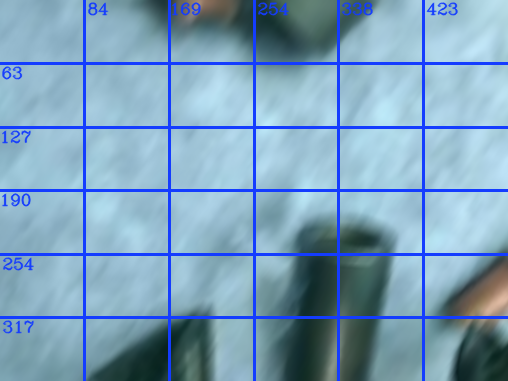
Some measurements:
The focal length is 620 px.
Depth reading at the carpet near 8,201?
It's roughly 0.119m from the lens.

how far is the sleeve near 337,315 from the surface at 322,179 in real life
0.026m

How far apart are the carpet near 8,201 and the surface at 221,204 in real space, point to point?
0.041m or so.

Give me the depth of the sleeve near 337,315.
0.111m from the camera.

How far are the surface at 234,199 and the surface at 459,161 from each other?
roughly 0.044m

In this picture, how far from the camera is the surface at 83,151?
It's 0.117m away.

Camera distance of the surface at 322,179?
Maybe 0.119m.

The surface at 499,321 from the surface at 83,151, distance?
Roughly 0.091m.

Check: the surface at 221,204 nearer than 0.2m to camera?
yes

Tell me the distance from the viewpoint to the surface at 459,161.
Depth: 0.119m.

